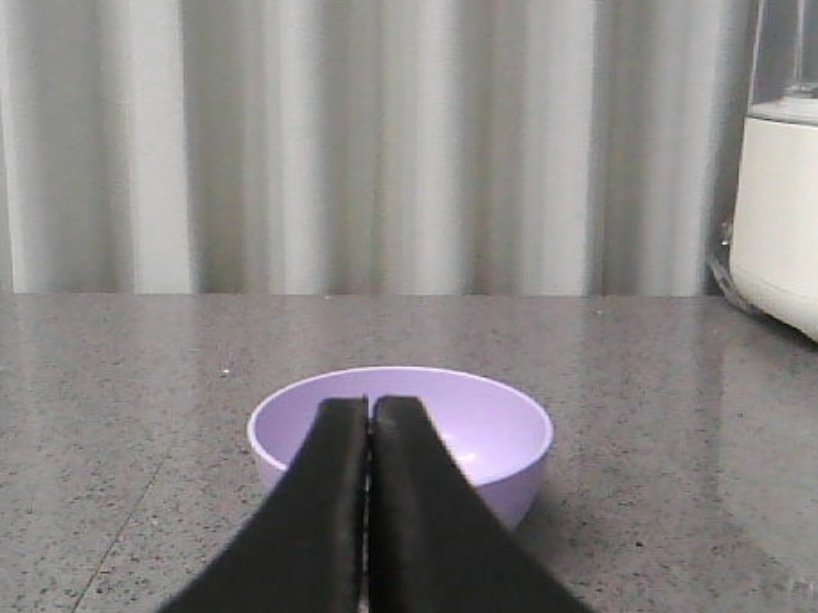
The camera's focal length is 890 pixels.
Would a move to the left bring the gripper in line with the small lavender bowl? Return a boolean.
false
how far away is the small lavender bowl from the camera in this shot
Report lengths in centimetres. No need to be exact.
about 43 centimeters
